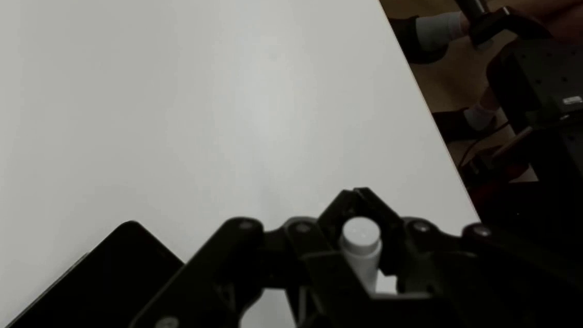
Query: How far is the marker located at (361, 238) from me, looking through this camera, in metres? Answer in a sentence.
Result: From where the picture was taken, the marker located at (361, 238) is about 0.123 m away.
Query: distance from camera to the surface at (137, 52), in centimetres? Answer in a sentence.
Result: The camera sees the surface at (137, 52) at a depth of 34.3 cm.
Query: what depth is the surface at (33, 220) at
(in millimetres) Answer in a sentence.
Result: The surface at (33, 220) appears at a camera distance of 266 mm.
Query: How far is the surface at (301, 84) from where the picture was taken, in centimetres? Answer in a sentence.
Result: The depth of the surface at (301, 84) is 35.5 cm.
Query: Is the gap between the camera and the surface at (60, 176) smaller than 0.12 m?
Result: no
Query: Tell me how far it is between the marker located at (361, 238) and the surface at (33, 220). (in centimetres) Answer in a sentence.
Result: The straight-line distance between the marker located at (361, 238) and the surface at (33, 220) is 25.1 cm.
